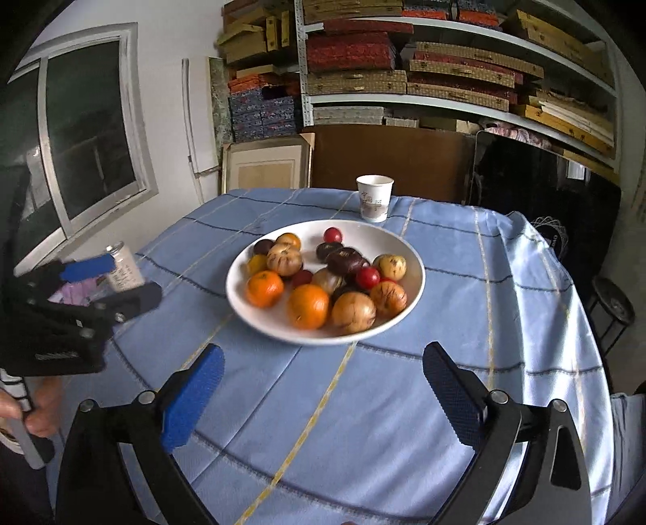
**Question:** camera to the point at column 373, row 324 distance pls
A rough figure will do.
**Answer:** 0.24 metres.

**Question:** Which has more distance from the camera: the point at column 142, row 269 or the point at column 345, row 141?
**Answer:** The point at column 345, row 141.

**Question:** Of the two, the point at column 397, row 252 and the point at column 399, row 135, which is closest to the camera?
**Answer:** The point at column 397, row 252.

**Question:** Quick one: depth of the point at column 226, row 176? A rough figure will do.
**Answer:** 1.48 metres.

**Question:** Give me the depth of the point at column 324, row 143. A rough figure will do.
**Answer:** 1.24 metres.

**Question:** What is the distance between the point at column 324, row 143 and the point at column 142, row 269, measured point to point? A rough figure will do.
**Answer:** 1.16 metres.

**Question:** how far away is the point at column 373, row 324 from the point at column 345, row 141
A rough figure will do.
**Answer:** 1.22 metres.

